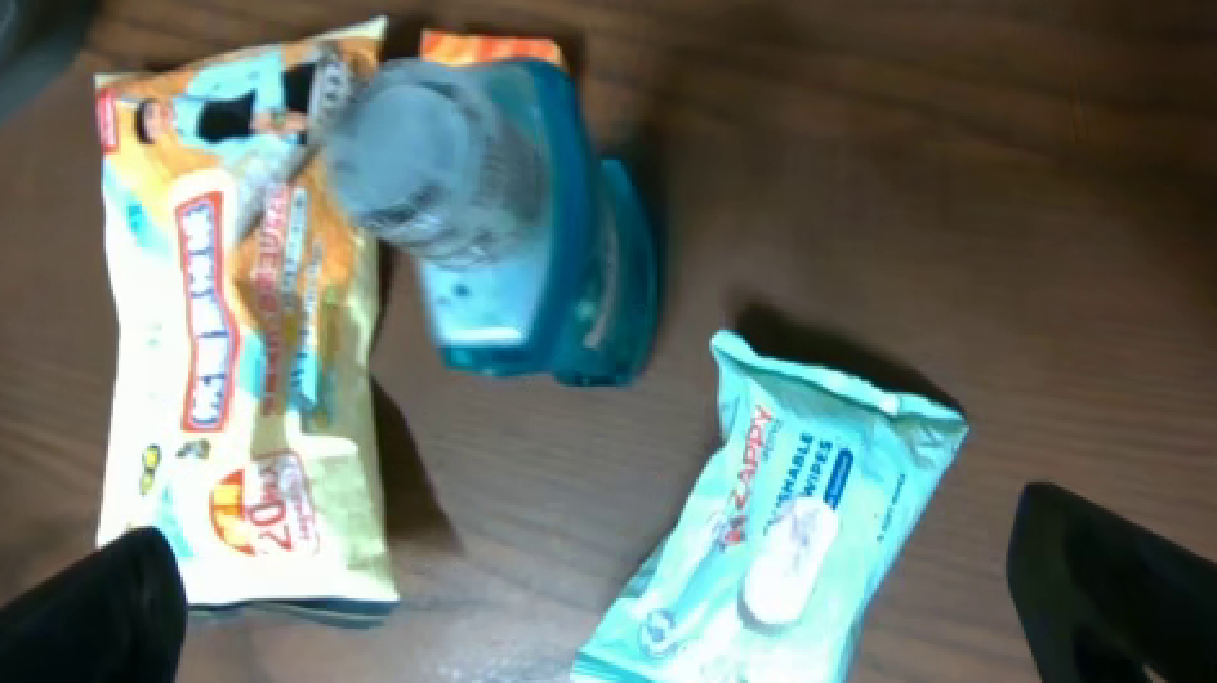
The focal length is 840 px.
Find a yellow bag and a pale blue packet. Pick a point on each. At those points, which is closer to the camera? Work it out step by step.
Yellow bag: at (246, 282), depth: about 27.6 cm
Pale blue packet: at (725, 635), depth: about 24.9 cm
Comparison: 24.9 < 27.6
Closer to the camera: pale blue packet
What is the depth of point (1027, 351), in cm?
26.8
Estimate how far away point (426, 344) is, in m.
0.31
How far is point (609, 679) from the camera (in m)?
0.26
